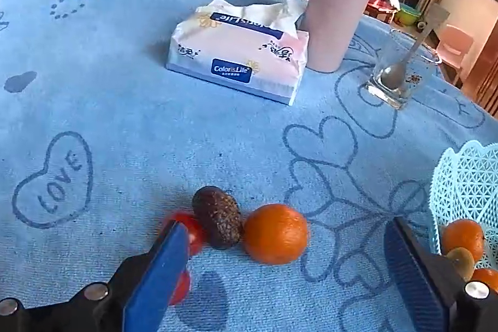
Starting at the middle of the photo, does the path to the blue cloth near (27, 138) head towards or away from the right border?
away from
Should a person facing the camera turn left to look at the blue cloth near (27, 138)?
no
